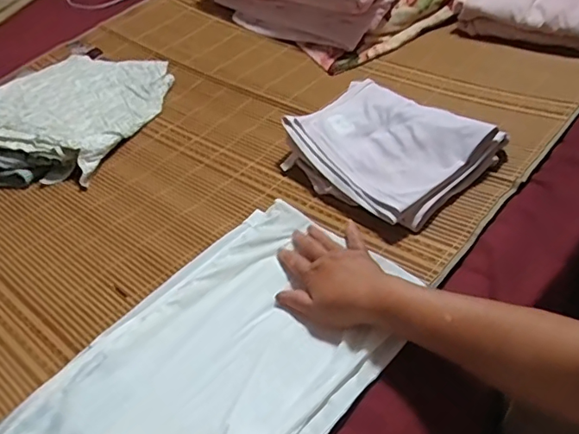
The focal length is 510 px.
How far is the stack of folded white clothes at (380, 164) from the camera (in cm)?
72.7
